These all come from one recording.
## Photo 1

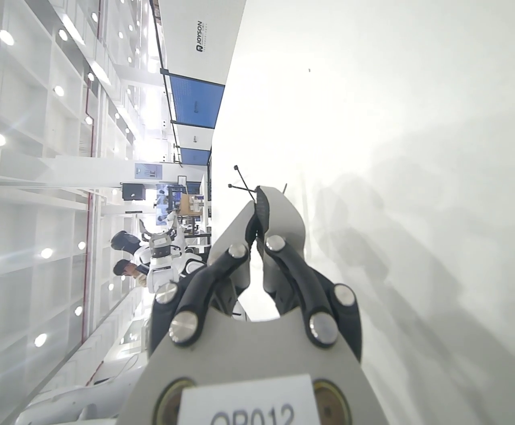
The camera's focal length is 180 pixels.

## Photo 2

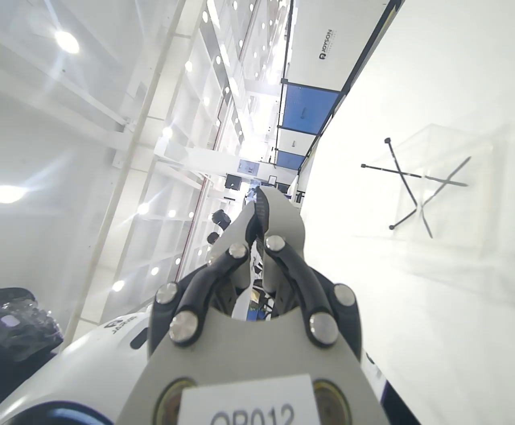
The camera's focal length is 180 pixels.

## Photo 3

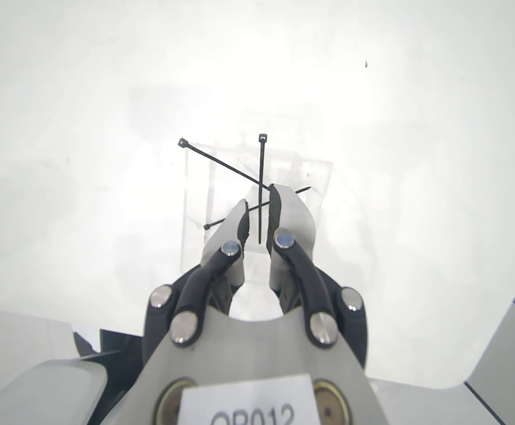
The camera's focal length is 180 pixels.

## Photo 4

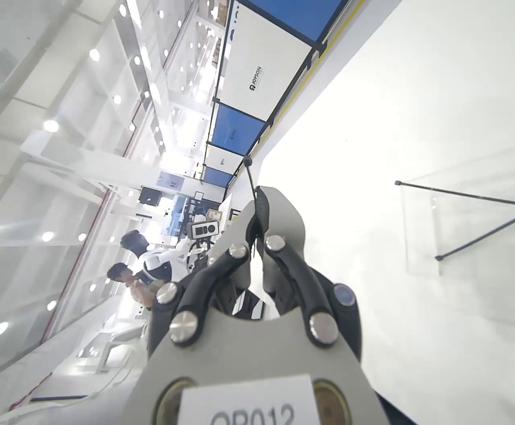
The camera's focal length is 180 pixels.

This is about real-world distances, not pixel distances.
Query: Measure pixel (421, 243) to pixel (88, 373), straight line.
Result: The distance is about 5.183m.
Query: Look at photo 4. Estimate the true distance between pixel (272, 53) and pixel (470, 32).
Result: ~2.503m
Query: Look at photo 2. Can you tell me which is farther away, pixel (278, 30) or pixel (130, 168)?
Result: I think pixel (278, 30).
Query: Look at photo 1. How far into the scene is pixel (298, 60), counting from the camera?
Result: About 0.165m from the camera.
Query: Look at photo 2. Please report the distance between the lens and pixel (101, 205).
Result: 3.162m from the camera.
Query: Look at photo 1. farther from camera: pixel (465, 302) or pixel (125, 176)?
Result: Pixel (125, 176) is further.
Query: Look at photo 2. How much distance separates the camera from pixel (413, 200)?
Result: Roughly 0.189m from the viewpoint.
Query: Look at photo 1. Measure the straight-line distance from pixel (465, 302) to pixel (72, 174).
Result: 4.492m or so.
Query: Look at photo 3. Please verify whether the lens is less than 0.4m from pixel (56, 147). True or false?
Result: True
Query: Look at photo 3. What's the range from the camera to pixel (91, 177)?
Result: That's 0.164m.
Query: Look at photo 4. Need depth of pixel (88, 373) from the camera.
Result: It's about 3.014m away.
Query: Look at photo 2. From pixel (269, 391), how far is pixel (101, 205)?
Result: I'd say 4.278m.
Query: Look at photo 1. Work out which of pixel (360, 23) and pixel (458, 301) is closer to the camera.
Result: Looks like pixel (458, 301).
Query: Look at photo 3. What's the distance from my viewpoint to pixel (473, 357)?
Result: Its depth is about 0.191m.
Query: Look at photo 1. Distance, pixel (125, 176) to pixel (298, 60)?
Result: They're about 4.218m apart.
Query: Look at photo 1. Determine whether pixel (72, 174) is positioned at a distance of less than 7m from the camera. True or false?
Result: True
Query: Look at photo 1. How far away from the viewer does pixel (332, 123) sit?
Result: 0.122m from the camera.
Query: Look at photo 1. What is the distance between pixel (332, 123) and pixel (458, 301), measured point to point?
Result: I get 0.109m.
